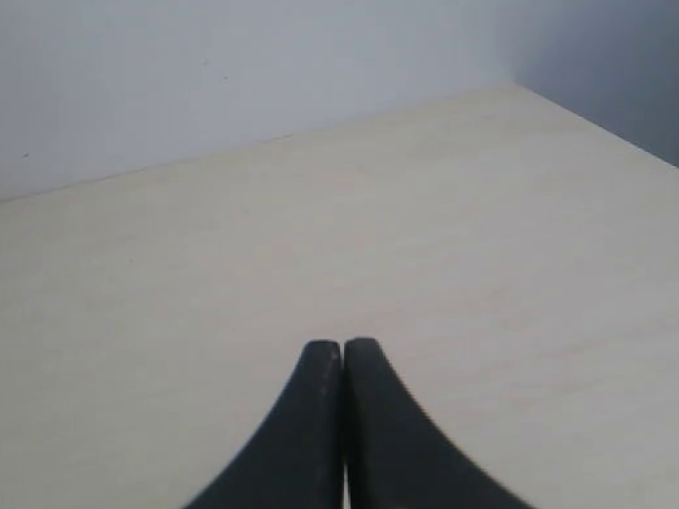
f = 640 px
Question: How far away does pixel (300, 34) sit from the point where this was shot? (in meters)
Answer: Maybe 0.64 meters.

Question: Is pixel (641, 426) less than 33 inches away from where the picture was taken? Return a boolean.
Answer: True

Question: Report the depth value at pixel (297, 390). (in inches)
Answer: 4 inches.

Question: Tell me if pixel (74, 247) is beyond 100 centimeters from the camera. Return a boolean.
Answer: False

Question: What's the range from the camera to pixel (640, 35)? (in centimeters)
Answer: The camera is 75 centimeters from pixel (640, 35).

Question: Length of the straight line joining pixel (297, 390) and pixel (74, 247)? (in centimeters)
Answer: About 51 centimeters apart.

